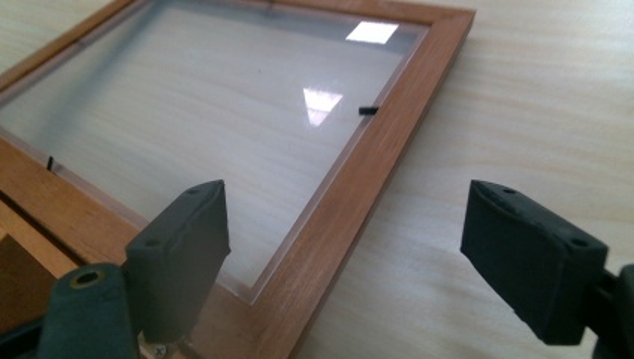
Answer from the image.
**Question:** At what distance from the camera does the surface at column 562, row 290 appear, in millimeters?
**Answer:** 60mm

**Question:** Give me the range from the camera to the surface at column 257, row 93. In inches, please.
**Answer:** 8.0in

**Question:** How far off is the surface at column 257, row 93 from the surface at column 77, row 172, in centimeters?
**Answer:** 13.1cm

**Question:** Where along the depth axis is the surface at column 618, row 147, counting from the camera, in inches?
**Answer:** 5.5in

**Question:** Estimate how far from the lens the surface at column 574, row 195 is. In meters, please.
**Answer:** 0.135m

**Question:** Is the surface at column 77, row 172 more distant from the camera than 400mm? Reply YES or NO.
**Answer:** NO

